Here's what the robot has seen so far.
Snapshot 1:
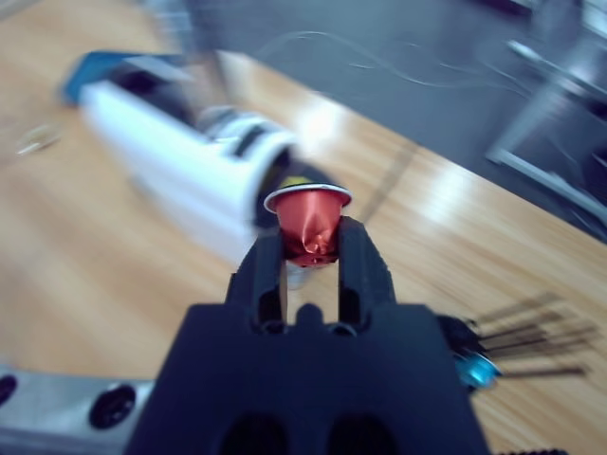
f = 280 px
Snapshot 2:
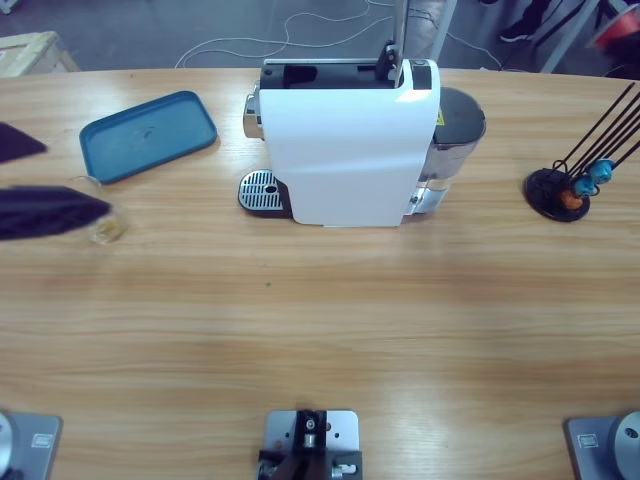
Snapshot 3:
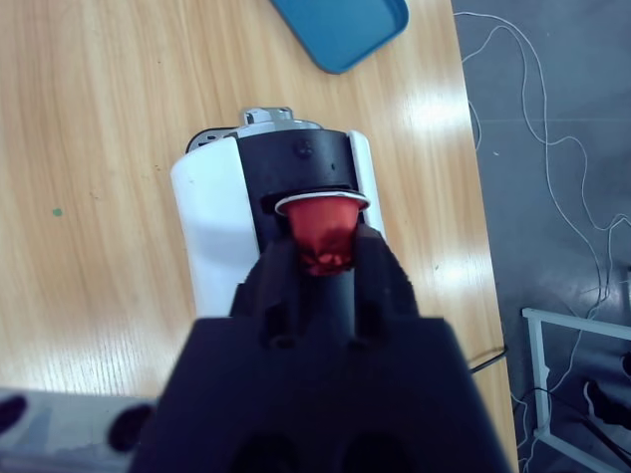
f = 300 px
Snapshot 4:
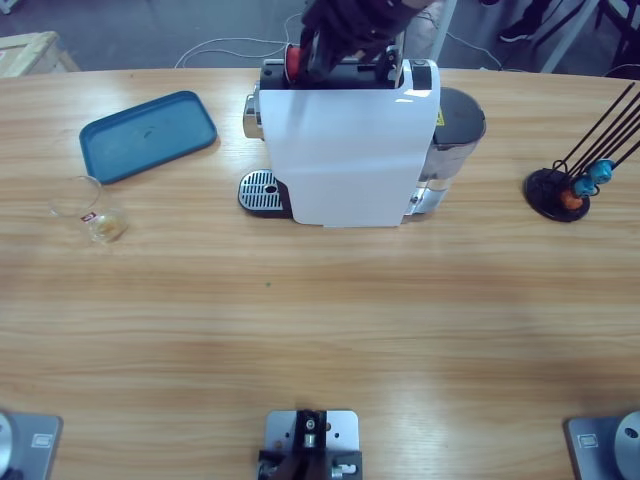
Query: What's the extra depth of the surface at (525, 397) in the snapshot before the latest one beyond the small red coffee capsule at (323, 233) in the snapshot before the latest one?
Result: 145 centimeters
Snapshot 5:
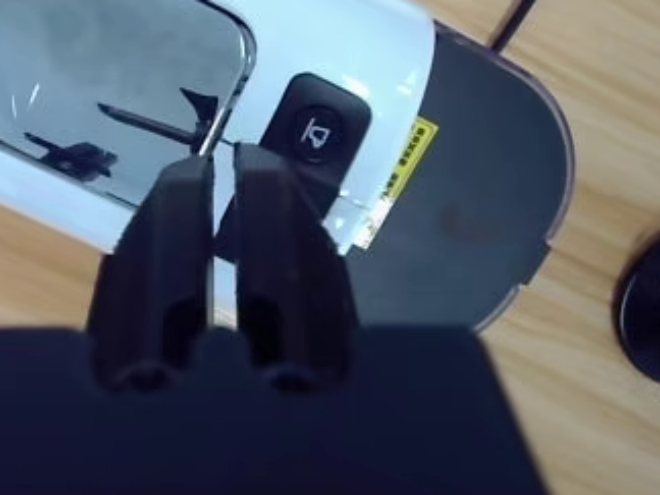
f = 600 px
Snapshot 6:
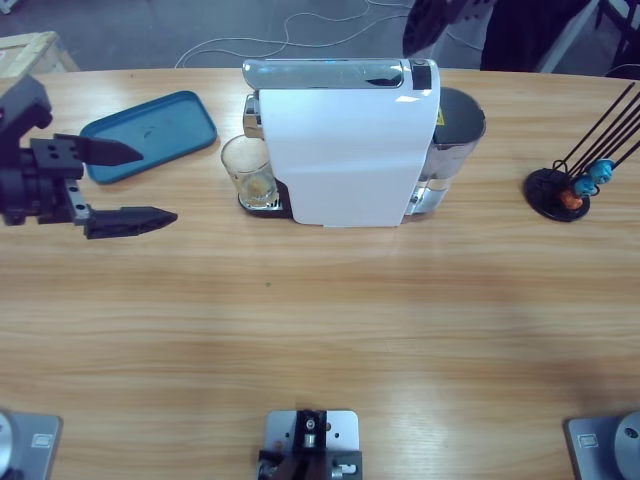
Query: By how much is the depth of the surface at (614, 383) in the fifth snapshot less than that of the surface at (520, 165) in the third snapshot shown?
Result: 118 centimeters
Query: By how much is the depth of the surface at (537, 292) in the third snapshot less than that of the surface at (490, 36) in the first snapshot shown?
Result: 67 centimeters
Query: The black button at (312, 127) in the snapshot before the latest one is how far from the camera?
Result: 13 centimeters
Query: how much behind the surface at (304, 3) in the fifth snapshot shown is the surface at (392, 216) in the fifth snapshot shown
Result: 6 centimeters
